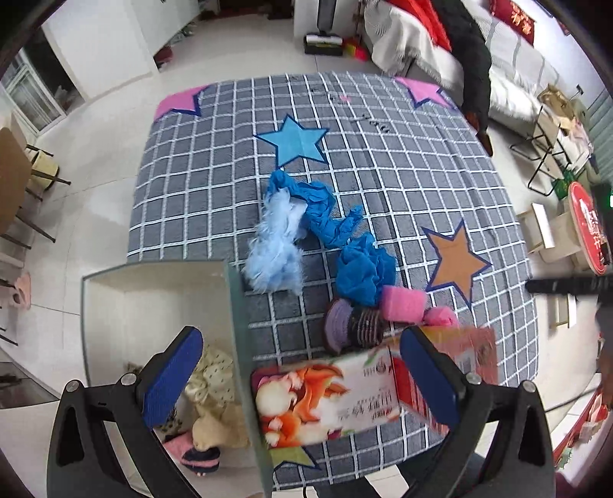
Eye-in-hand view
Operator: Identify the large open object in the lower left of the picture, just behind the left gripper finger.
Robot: a white bin
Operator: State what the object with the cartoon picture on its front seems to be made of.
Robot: cardboard
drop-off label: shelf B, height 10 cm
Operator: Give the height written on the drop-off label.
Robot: 10 cm
Operator: Please report the distance between the lens and point (x=287, y=273).
Robot: The distance from the camera to point (x=287, y=273) comes out to 10.9 inches.
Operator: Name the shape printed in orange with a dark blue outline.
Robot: a star
